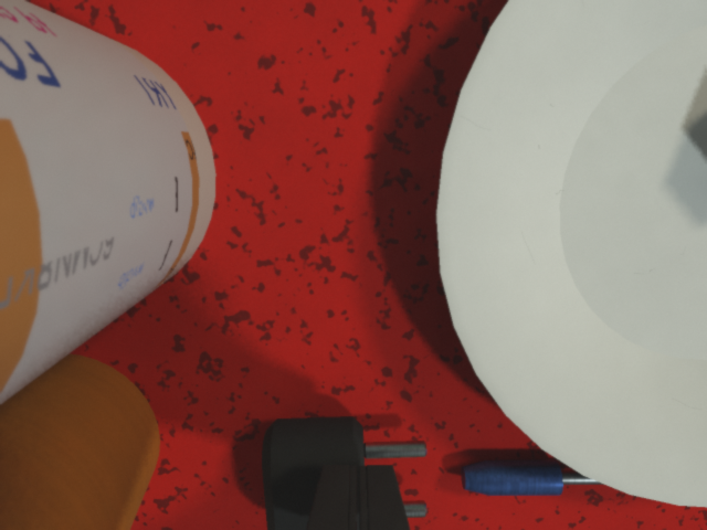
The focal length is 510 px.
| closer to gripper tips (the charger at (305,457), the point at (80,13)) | charger at (305,457) |
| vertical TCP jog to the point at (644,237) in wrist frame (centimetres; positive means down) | -6.2 |
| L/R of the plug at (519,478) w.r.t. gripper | right |
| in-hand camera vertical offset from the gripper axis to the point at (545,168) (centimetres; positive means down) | -8.0 |
